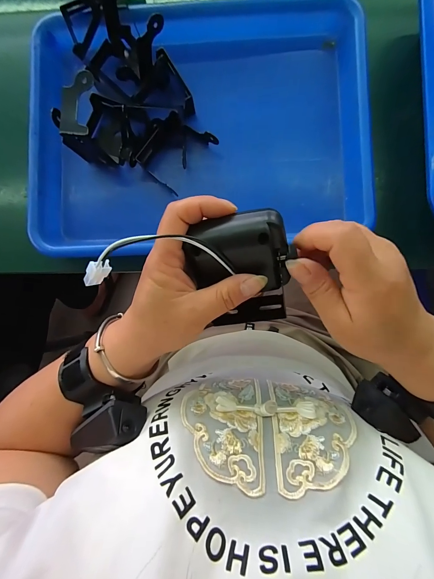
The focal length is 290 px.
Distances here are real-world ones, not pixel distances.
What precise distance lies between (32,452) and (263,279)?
0.788 feet

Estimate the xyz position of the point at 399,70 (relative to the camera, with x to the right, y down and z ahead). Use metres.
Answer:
(0.198, -0.238, 0.298)

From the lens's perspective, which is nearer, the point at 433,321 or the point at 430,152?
the point at 433,321

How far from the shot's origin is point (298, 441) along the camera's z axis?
8.31 inches

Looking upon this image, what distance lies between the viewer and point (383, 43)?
0.30 m

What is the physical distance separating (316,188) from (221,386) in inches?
8.45

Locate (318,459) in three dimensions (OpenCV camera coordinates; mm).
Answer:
(70, 116, 199)

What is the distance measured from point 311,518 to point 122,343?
6.55 inches

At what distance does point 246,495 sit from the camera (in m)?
0.19

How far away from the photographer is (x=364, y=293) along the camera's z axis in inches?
6.63

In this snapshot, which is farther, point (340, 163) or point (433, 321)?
point (340, 163)

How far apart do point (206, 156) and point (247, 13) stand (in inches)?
5.90

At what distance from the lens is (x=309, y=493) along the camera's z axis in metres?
0.19

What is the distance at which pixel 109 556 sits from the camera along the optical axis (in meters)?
0.15

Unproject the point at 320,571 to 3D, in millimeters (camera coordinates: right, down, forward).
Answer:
(54, 147, 154)

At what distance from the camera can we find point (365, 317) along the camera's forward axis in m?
0.17

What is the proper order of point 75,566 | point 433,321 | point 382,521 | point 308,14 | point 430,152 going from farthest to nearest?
point 308,14
point 430,152
point 433,321
point 382,521
point 75,566

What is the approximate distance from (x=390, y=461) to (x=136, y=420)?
18.0cm

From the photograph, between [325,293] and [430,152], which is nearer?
[325,293]

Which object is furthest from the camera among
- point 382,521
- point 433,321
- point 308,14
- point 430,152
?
point 308,14

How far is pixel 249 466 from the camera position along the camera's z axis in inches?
7.79

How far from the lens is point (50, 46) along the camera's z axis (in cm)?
28.7

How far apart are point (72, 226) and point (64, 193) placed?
0.04 meters
